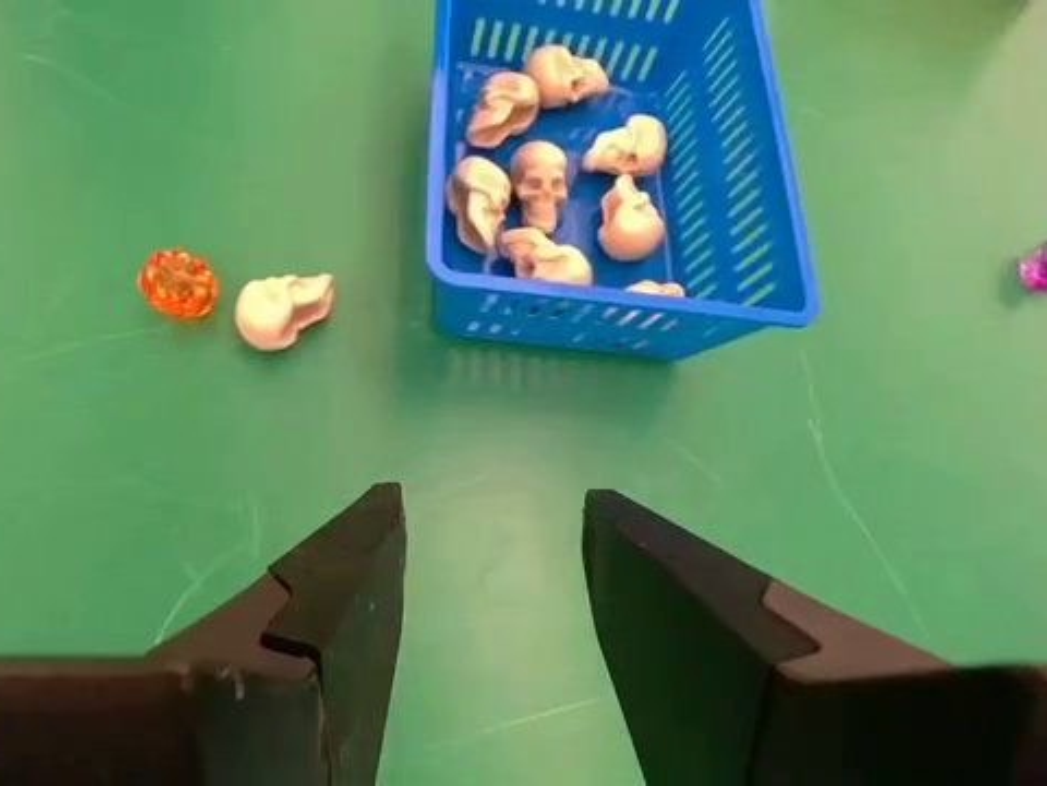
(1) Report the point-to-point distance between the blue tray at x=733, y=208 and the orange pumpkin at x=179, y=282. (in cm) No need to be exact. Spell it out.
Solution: nineteen centimetres
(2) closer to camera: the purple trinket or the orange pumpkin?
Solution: the orange pumpkin
